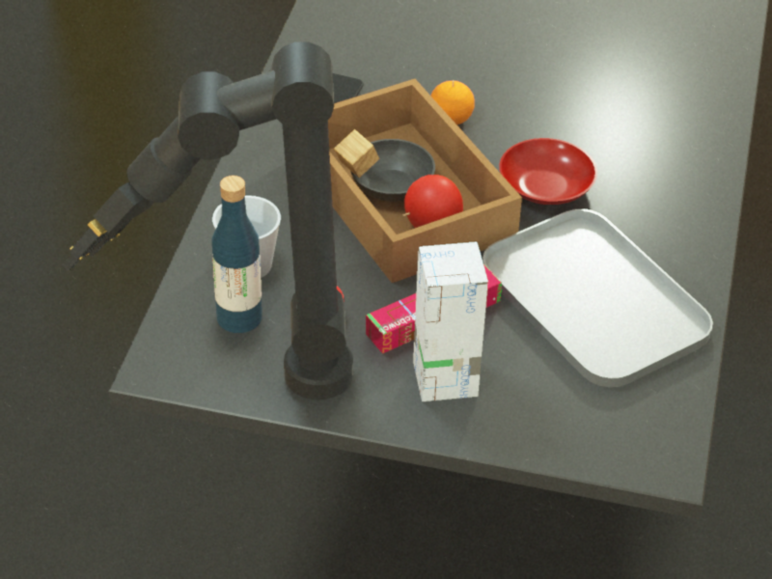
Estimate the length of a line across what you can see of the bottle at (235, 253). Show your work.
True size: about 5.9 cm
Edge pixels: (212, 255), (258, 253)
Apparent size = sqrt((258 - 212)^2 + (255 - 253)^2) = 46 px
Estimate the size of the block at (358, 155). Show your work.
True size: about 5.3 cm
Edge pixels: (343, 140), (369, 166)
Apparent size = sqrt((369 - 343)^2 + (166 - 140)^2) = 37 px
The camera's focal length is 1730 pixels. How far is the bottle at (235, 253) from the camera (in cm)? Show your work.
Distance = focal length * true size / apparent size = 1730 * 5.9 / 46 = 221.9 cm
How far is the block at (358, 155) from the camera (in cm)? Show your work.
Distance = focal length * true size / apparent size = 1730 * 5.3 / 37 = 247.8 cm
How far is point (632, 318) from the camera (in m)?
2.29
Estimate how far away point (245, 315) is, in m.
2.24
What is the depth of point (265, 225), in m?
2.35
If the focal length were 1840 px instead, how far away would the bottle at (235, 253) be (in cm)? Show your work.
Distance = focal length * true size / apparent size = 1840 * 5.9 / 46 = 236.0 cm
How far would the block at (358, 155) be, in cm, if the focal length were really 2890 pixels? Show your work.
Distance = focal length * true size / apparent size = 2890 * 5.3 / 37 = 414.0 cm
